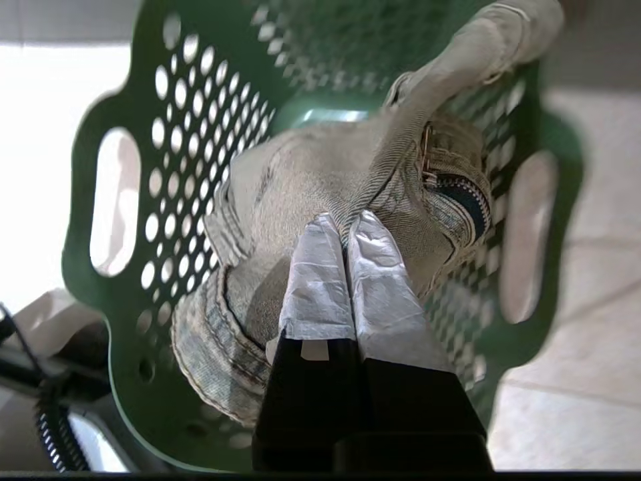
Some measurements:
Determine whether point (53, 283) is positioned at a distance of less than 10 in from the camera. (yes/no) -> no
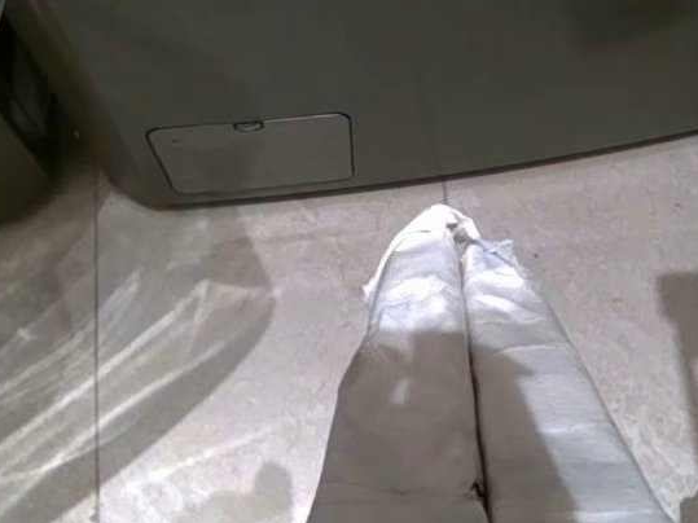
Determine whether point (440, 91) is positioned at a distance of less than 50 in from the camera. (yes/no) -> yes
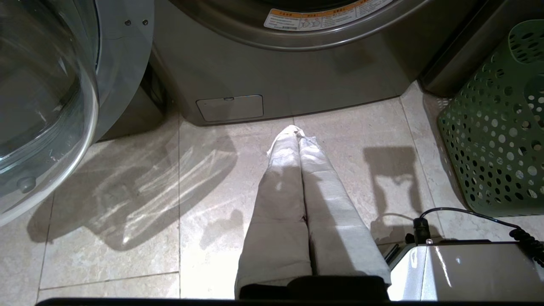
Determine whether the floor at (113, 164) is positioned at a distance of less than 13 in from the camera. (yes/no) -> no
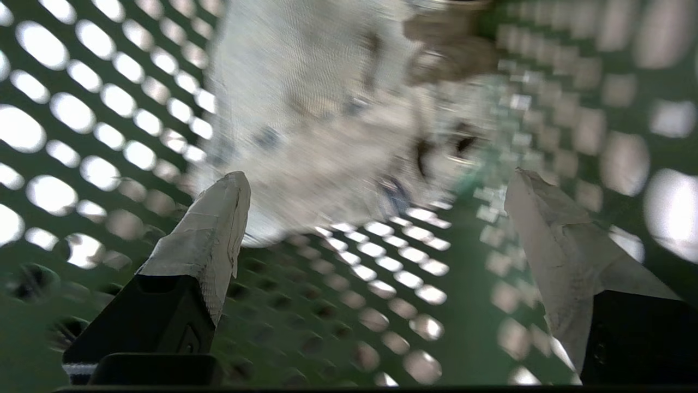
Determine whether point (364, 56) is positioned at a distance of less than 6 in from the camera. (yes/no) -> no
